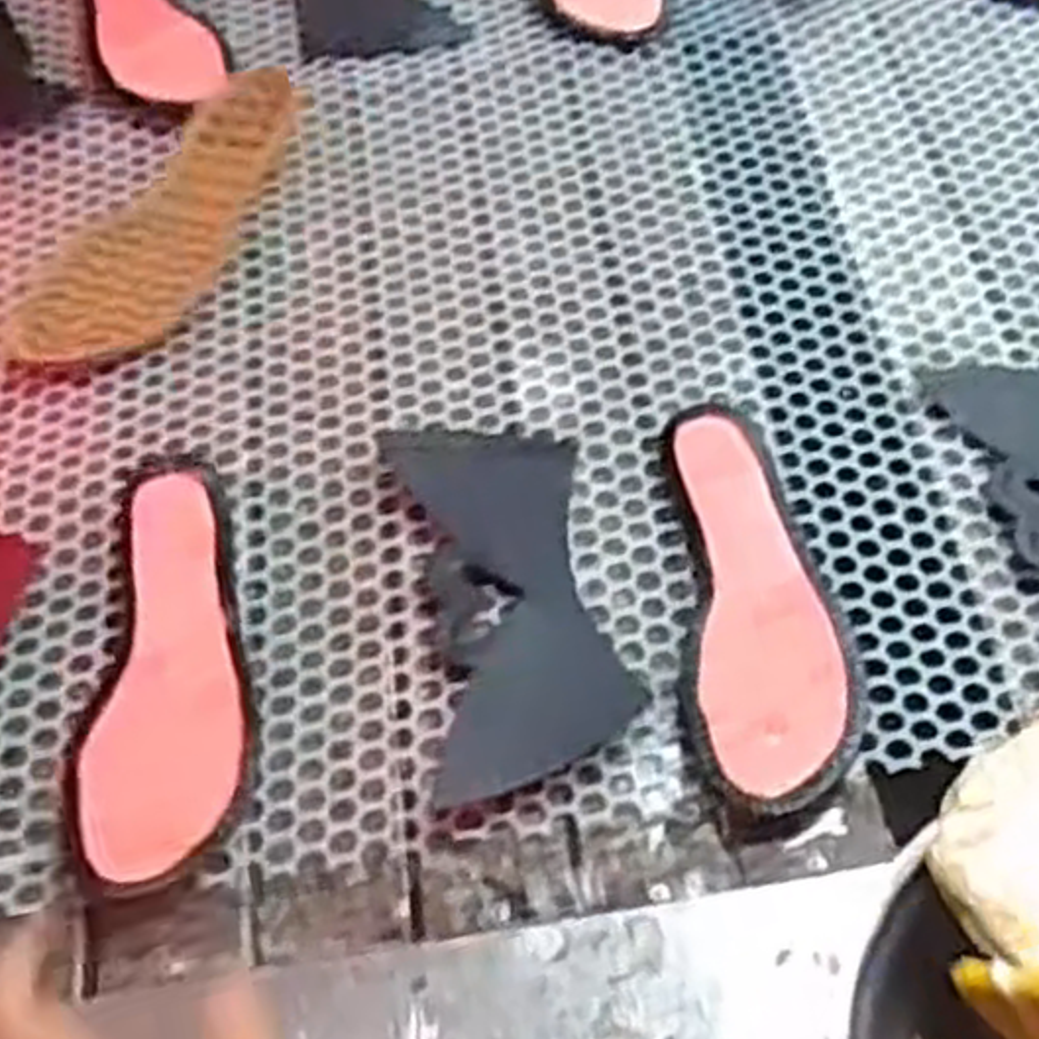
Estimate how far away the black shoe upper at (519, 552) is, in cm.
68.1
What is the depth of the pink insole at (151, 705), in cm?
66.3
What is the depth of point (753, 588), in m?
0.66
